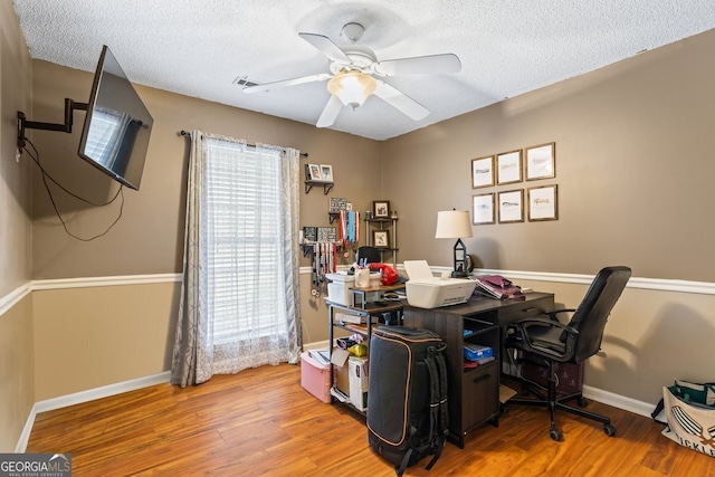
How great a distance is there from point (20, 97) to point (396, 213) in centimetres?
333

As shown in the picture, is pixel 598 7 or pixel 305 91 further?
pixel 305 91

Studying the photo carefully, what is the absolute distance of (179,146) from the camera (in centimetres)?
301

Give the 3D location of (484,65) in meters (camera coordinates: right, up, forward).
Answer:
(0.93, 1.27, 2.54)

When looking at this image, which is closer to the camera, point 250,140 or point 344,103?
point 344,103

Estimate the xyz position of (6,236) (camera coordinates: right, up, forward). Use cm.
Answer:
(-175, 1, 172)

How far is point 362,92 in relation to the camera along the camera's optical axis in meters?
2.08

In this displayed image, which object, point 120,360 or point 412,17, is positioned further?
point 120,360

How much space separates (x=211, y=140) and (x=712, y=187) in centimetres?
366

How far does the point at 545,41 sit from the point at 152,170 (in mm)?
3071

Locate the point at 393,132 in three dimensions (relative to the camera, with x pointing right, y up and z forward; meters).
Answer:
(0.43, 1.25, 4.10)

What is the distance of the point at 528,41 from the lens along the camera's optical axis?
7.34 ft

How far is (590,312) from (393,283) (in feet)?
3.97

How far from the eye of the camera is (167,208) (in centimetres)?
295

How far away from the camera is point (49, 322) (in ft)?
8.06

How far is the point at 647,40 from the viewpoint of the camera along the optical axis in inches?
87.7

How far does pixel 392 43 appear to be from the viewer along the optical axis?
2219 mm

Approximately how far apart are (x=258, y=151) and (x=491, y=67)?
7.07 ft

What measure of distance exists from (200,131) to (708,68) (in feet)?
12.1

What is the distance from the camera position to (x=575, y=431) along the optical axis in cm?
215

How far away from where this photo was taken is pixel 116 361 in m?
2.70

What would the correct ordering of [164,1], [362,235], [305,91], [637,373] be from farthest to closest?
[362,235] → [305,91] → [637,373] → [164,1]

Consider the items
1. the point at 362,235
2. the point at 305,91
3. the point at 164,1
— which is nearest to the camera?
the point at 164,1
